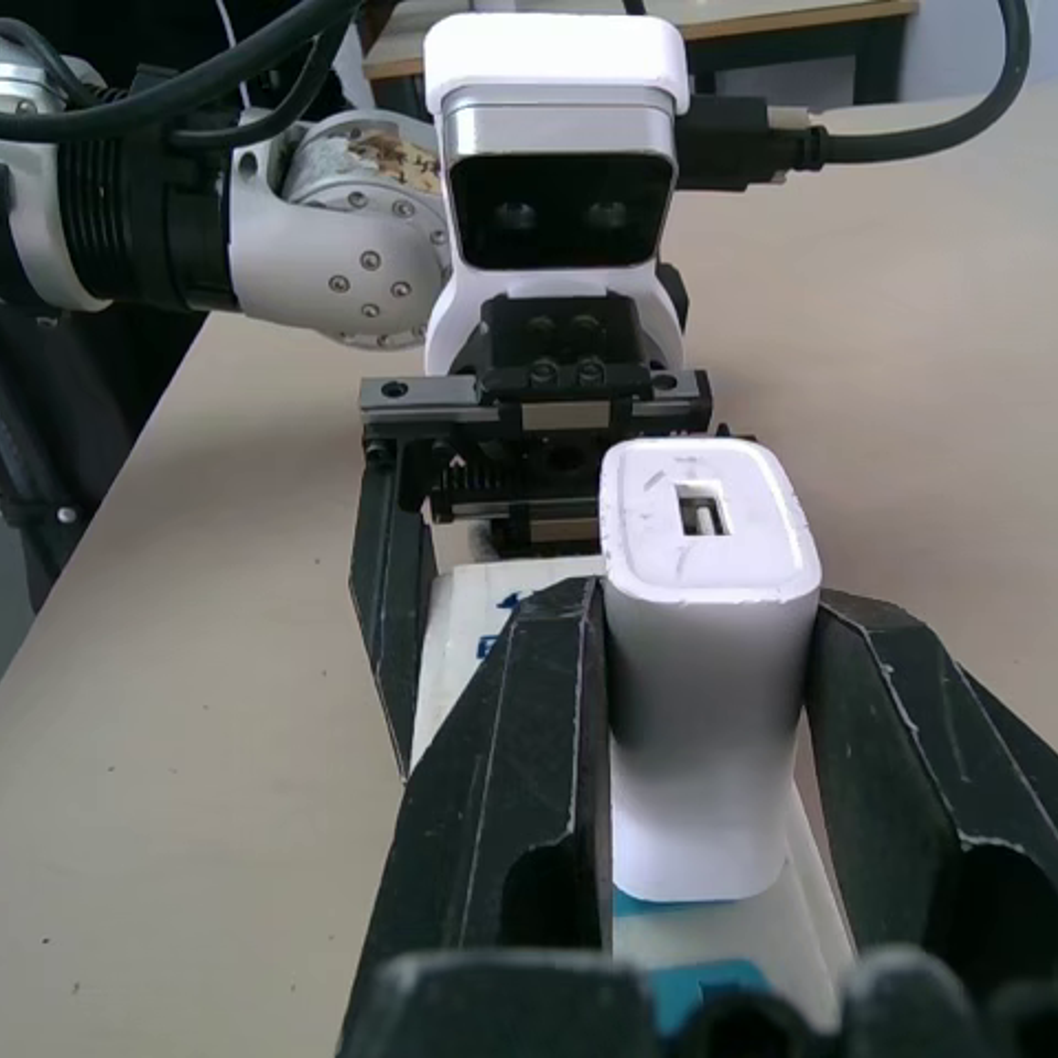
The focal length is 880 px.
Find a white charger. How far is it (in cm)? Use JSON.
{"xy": [704, 534], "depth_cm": 9.6}
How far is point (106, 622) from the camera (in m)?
0.223
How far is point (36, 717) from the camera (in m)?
0.199
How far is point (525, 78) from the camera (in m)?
0.146
